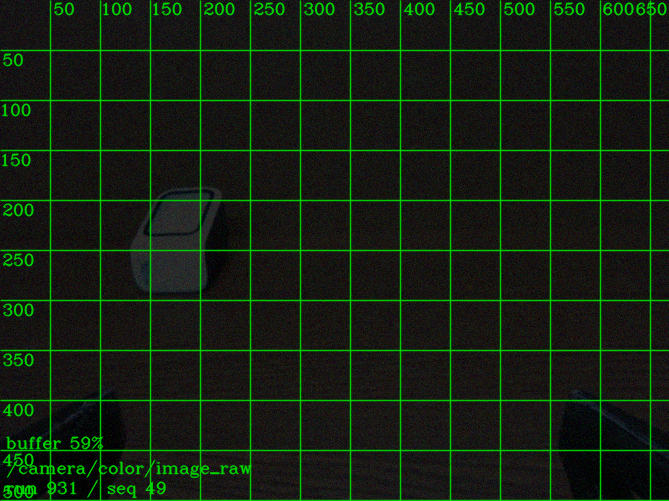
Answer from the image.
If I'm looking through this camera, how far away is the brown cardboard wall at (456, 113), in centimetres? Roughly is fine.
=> Around 57 centimeters.
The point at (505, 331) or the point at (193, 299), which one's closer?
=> The closer one is the point at (505, 331).
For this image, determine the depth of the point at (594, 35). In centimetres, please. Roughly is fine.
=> 51 centimeters from the camera.
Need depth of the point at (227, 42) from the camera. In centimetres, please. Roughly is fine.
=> I'd say 57 centimeters.
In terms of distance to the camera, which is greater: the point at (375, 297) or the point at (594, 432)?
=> Looks like the point at (375, 297).
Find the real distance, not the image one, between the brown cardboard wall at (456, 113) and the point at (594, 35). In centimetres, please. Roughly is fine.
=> My estimate is 17 centimeters.
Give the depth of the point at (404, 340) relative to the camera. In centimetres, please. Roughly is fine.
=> The depth is 41 centimeters.
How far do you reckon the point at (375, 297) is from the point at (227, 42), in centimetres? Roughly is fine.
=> It comes to 37 centimeters.
